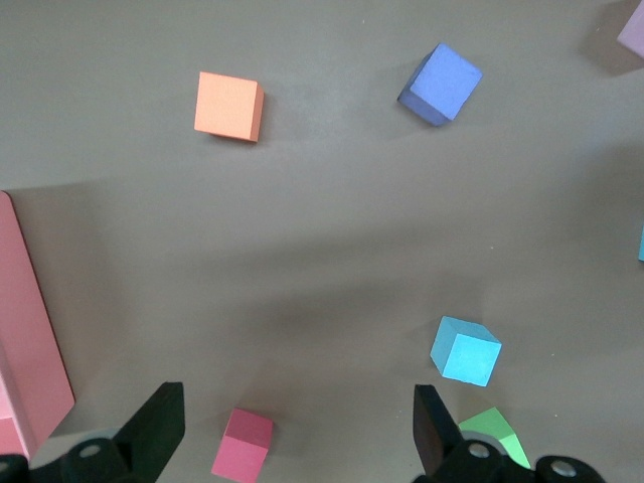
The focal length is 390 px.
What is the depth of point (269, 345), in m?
0.530
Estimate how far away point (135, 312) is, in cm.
51.3
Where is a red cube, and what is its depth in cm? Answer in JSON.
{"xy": [242, 445], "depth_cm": 48.9}
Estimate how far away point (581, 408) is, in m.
0.569
